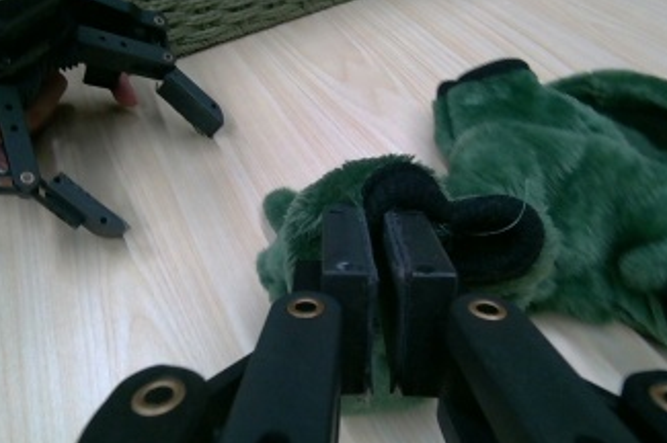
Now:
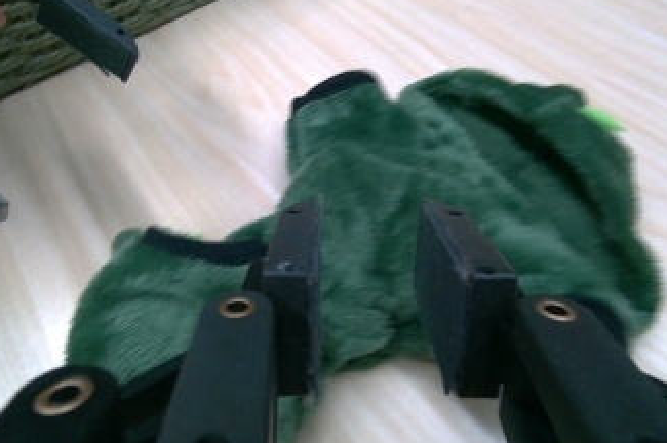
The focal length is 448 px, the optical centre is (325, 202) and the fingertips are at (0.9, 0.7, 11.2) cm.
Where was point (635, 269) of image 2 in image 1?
out of view
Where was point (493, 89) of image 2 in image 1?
[638, 87]
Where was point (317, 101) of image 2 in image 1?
[472, 83]
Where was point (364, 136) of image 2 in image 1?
[523, 115]
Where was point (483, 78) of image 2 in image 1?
[626, 77]
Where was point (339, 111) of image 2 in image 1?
[497, 93]
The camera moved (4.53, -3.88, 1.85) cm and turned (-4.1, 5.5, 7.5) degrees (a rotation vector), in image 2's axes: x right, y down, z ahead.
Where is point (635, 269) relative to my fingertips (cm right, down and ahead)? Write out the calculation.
Match in image 1: out of view, so can't triangulate
Depth by eye ≈ 18.3 cm
Right of the camera ≈ 12.8 cm
Down from the camera ≈ 2.8 cm
Offset = (right, down, depth) - fingertips = (12.8, 2.8, 18.3) - (0.9, 0.7, 11.2) = (11.9, 2.1, 7.1) cm
Would the fingertips close on that exact spot? no
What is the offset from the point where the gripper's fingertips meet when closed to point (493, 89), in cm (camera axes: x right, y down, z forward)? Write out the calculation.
Match in image 1: (638, 87)
Lens distortion: small
Without the rotation = (638, 87) rotated by (4.1, -5.5, -7.5) degrees = (566, 24)
Parallax in x = 566 - 493 = 73 px
Pixels from centre = 566 - 325 = 241 px
Depth = (focal length · move right - pixels from centre · move ahead) / parallax = (448 · 4.53 - 241 · 1.85) / 73 = (2029.44 - 445.85) / 73 = 1583.59 / 73 = 21.7 cm
Right of the camera = (x - centre x) · depth / focal length = (493 - 325) · 21.7 / 448 = 8.1 cm
Down from the camera = (y - centre y) · depth / focal length = (89 - 202) · 21.7 / 448 = -5.5 cm
Offset = (right, down, depth) - fingertips = (8.1, -5.5, 21.7) - (0.9, 0.7, 11.2) = (7.2, -6.2, 10.5) cm
Would the fingertips close on that exact spot? no
